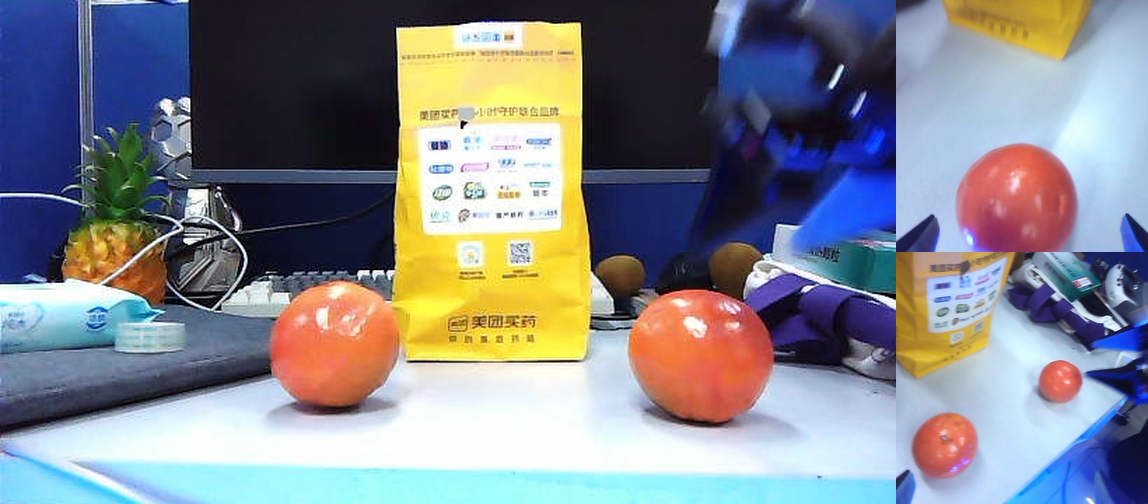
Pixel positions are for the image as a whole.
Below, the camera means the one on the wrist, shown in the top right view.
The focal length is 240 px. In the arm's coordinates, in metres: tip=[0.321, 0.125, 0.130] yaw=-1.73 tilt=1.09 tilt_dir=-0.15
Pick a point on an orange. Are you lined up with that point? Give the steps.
Orange: at (1017, 199)
Going straight down, the gripper lands at: (1038, 232)
Error right in the image: about -0.013 m
Error up in the image: about 0.016 m
Image right, in the arm's axes = (cos(yaw), sin(yaw)) = (cos(-1.73), sin(-1.73)) = (-0.159, -0.987)
Image up, in the arm's axes = (-sin(yaw), cos(yaw)) = (0.987, -0.159)
Move = error right * image right + error up * image up = -0.013 * (-0.159, -0.987) + 0.016 * (0.987, -0.159) = (0.018, 0.010) m
Target = tip + move = (0.321, 0.125) + (0.018, 0.010) = (0.339, 0.135) m
Distance to move = sqrt(0.018^2 + 0.010^2) = 0.021 m
Lined up (within 0.02 m)? 0.021 >= 0.02, so no
